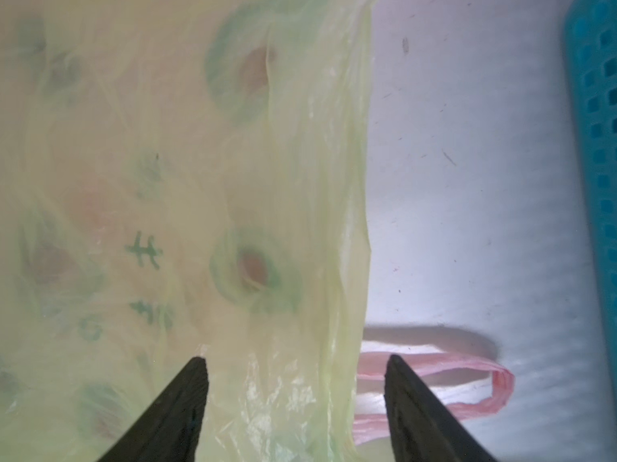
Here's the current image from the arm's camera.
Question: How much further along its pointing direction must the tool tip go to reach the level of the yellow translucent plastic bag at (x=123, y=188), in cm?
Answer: Around 7.9 centimeters forward.

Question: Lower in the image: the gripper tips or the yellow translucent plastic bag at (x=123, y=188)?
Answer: The gripper tips are lower in the image.

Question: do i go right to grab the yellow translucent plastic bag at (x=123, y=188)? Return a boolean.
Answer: False

